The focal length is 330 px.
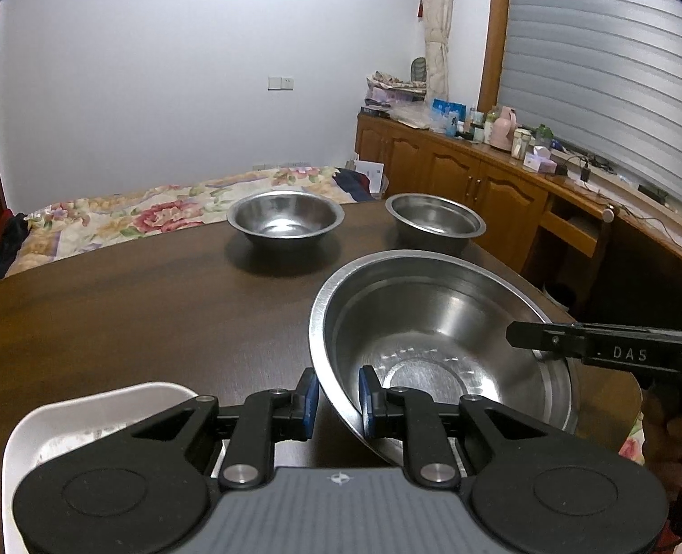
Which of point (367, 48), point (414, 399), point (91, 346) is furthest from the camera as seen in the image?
point (367, 48)

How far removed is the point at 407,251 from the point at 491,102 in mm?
1970

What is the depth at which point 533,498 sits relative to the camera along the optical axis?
4.3 centimetres

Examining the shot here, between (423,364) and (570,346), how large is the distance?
3.97 inches

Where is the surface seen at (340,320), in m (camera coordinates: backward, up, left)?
(-0.205, -0.027, 0.000)

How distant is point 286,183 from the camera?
4.492ft

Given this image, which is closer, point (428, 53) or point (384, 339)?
point (384, 339)

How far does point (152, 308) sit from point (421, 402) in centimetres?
26.7

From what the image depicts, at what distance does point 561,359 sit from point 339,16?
2396 millimetres

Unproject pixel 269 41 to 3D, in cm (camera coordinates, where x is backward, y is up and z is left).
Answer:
(-167.4, 148.7, 44.5)

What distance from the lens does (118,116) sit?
149.4 cm

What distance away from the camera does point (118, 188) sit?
1.718 metres

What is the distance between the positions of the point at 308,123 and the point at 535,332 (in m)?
2.230

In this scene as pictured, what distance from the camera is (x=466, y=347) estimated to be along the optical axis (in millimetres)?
232

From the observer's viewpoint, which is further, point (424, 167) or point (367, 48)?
point (367, 48)

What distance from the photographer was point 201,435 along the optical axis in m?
0.072

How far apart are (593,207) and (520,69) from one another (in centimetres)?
108.1

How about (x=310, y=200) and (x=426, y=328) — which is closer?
(x=426, y=328)

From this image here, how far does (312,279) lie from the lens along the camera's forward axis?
0.335 metres

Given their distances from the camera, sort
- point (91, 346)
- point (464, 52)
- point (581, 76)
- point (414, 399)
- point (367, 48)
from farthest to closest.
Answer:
point (367, 48)
point (464, 52)
point (581, 76)
point (91, 346)
point (414, 399)

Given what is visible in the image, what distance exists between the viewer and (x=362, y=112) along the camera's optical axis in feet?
7.161

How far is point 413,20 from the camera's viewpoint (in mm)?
1916

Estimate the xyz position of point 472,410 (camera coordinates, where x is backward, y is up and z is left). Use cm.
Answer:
(-8.6, -3.8, -3.8)
